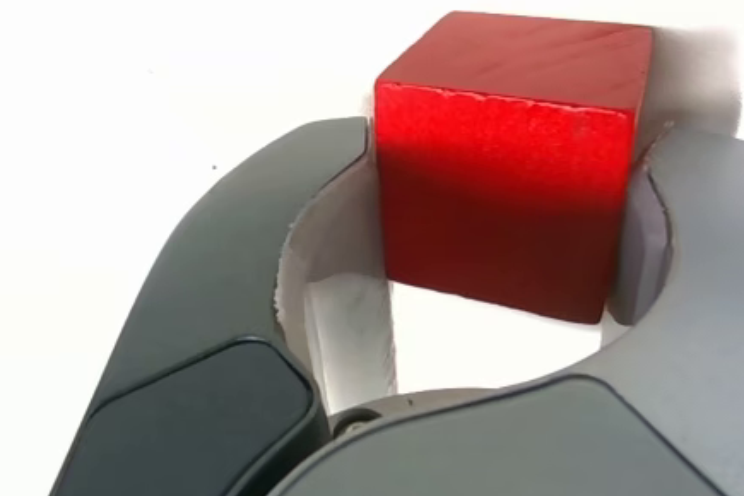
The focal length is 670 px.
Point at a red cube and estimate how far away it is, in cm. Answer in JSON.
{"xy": [508, 163], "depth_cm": 10.2}
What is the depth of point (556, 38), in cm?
11.6
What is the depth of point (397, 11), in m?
0.139
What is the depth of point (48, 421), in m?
0.302
